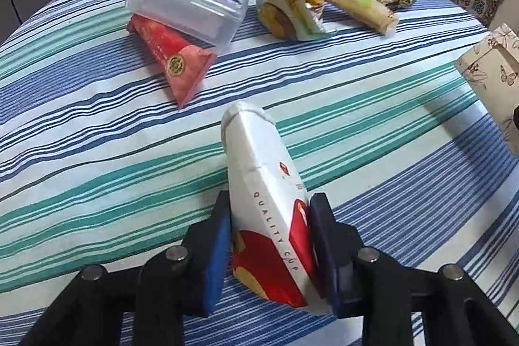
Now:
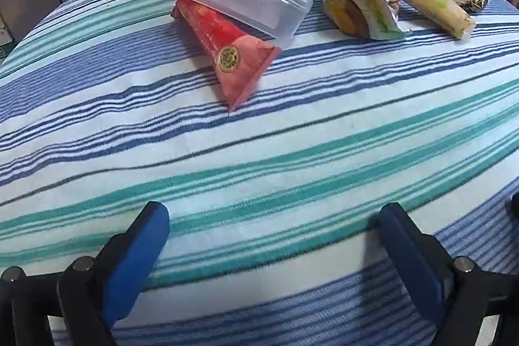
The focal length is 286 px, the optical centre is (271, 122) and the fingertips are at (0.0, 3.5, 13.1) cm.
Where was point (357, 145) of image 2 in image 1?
[284, 129]
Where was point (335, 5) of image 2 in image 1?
[267, 13]
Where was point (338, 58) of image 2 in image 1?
[270, 58]
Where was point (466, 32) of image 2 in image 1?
[389, 28]
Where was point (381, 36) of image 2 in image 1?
[307, 37]
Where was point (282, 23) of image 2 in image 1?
[220, 32]
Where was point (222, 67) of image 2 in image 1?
[171, 73]
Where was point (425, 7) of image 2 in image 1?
[350, 8]
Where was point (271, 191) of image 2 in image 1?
[214, 169]
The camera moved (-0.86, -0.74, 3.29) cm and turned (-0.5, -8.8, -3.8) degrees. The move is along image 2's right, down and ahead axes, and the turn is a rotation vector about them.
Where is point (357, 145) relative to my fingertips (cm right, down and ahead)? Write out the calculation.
Same point in image 1: (284, 129)
Lens distortion: too large to triangulate
Depth: about 13.8 cm
Right of the camera: about 4.3 cm
Down from the camera: about 1.2 cm
Offset = (right, down, depth) - fingertips = (4.3, 1.2, 13.8) - (0.0, 3.5, 13.1) = (4.3, -2.3, 0.7) cm
Between the fingers? no
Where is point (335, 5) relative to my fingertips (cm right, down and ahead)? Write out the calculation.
Same point in image 1: (267, 13)
Lens distortion: too large to triangulate
Depth: about 18.4 cm
Right of the camera: about 4.4 cm
Down from the camera: about -8.1 cm
Offset = (right, down, depth) - fingertips = (4.4, -8.1, 18.4) - (0.0, 3.5, 13.1) = (4.4, -11.6, 5.3) cm
Between the fingers? no
